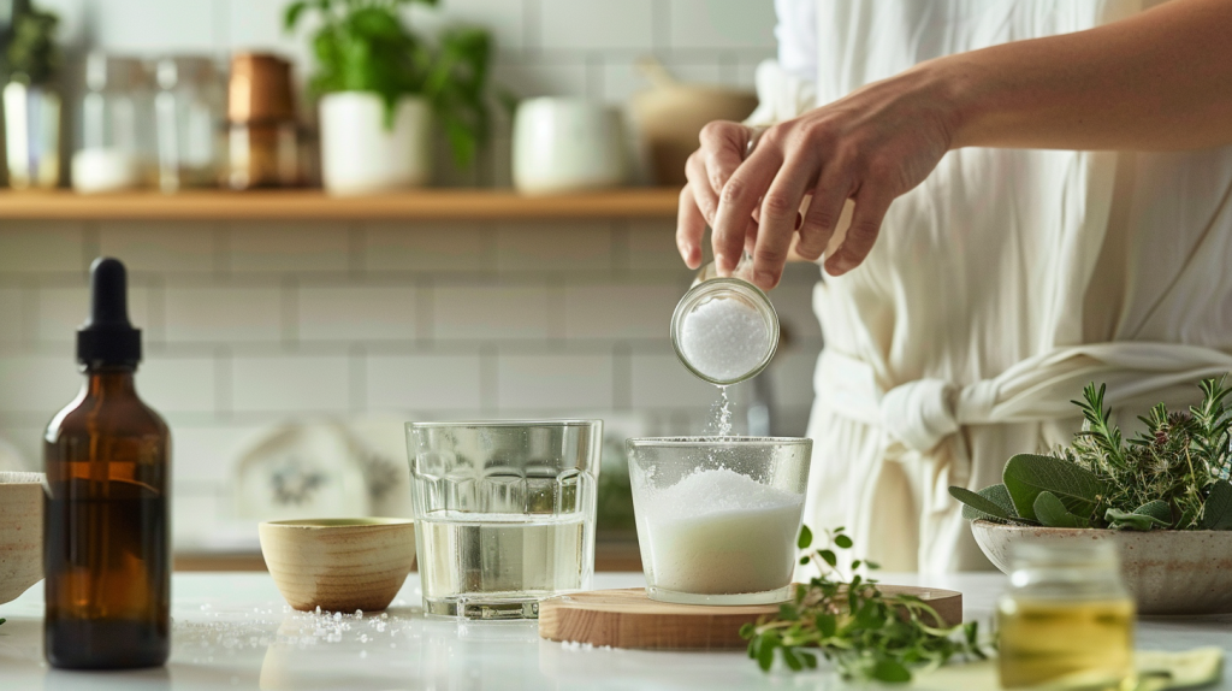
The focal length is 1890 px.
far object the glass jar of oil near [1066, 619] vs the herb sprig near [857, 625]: the herb sprig
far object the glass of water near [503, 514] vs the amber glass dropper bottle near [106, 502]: the glass of water
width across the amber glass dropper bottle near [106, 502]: 4.7 cm
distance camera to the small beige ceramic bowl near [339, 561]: 89.7 cm
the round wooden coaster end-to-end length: 17.6 cm
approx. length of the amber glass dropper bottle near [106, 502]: 16.0 cm
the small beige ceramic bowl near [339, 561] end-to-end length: 7.1 cm
